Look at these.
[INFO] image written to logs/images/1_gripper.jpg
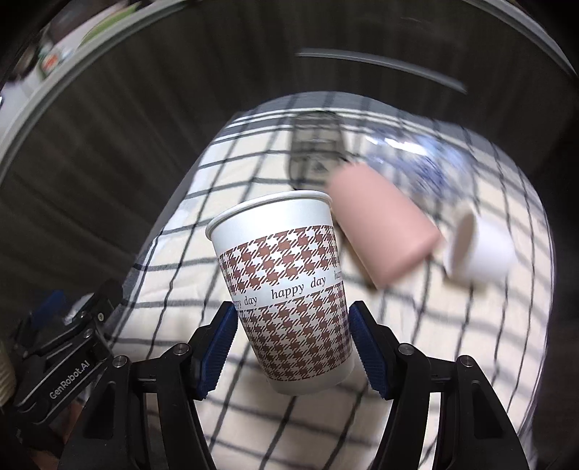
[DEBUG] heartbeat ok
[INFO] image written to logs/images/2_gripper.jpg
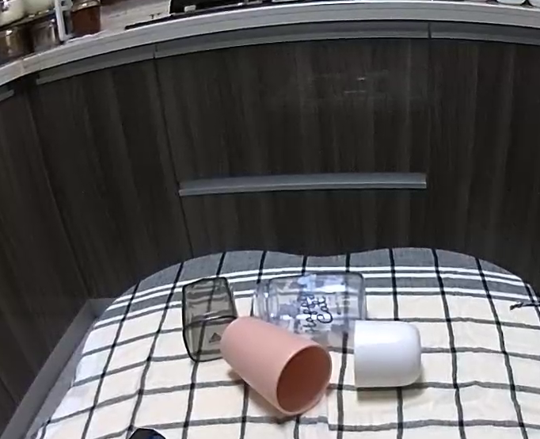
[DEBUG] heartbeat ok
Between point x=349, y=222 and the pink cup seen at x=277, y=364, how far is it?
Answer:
About 0.748 m.
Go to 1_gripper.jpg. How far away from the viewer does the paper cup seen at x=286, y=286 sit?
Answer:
About 0.090 m.
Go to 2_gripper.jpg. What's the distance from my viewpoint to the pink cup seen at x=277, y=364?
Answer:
About 0.424 m.
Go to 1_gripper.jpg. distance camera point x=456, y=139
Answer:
About 0.252 m.
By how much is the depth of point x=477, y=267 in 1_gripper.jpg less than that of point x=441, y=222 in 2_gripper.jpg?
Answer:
0.947 m.
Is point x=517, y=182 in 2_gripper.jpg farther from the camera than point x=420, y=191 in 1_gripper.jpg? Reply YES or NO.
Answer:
YES.
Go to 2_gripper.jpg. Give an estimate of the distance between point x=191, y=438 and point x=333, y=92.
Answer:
About 0.774 m.
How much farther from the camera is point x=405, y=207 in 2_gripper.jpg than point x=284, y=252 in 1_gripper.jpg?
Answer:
1.002 m.
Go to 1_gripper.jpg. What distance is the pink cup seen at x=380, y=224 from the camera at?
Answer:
About 0.159 m.
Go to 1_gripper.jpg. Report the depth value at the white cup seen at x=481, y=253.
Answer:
About 0.138 m.
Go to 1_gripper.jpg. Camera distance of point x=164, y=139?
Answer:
About 0.664 m.
